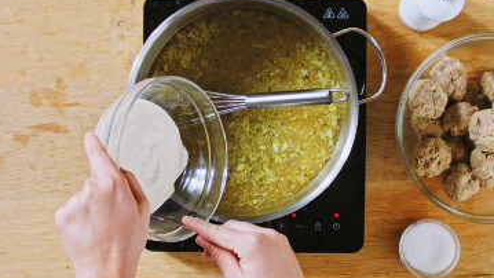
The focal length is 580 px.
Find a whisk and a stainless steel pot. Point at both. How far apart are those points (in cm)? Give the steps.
Whisk: pixel (277, 99), depth: about 65.3 cm
Stainless steel pot: pixel (310, 26), depth: about 70.7 cm
Offset in the image plane: about 10.0 cm
Depth offset = 70.7 - 65.3 = 5.4 cm
Straight-line distance = sqrt(offset in the image plane^2 + depth offset^2) = sqrt(10.0^2 + 5.4^2) = 11.4 cm
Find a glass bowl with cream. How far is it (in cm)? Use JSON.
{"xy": [169, 150], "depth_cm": 61.2}
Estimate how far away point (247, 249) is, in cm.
62.1
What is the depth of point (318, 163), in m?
0.724
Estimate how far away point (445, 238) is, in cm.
77.6
